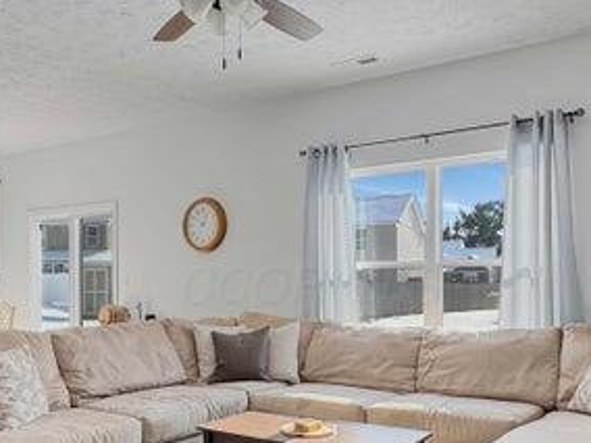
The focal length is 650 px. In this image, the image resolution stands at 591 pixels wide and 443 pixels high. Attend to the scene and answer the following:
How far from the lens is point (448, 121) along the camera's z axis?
14.7ft

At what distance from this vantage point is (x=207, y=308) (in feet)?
18.6

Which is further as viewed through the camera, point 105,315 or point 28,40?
point 105,315

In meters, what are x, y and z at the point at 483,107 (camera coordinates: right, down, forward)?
(1.25, -0.74, 4.32)

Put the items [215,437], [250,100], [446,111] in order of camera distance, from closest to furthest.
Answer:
[215,437]
[446,111]
[250,100]

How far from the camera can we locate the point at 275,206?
5306mm

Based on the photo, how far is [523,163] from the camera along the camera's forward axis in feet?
13.3

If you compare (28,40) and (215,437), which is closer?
(215,437)

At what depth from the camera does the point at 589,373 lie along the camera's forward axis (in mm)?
3203

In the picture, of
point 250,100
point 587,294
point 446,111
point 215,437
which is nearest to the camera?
point 215,437

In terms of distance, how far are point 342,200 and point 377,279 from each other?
0.64 metres

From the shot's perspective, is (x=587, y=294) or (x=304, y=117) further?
(x=304, y=117)

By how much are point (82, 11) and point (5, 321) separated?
4.22 meters

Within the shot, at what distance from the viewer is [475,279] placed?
4367 millimetres

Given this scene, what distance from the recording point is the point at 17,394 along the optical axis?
3086mm

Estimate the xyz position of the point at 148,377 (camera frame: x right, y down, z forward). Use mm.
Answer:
(-938, 1013, 4088)

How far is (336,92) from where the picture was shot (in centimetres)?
505

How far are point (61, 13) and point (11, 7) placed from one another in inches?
9.8

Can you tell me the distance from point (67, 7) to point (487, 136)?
2635 mm

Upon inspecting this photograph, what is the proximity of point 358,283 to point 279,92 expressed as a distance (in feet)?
5.38

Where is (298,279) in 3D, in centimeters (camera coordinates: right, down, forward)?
(3, 48, 512)

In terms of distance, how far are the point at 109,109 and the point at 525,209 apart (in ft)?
11.8

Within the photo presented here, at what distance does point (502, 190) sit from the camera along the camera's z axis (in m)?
4.28
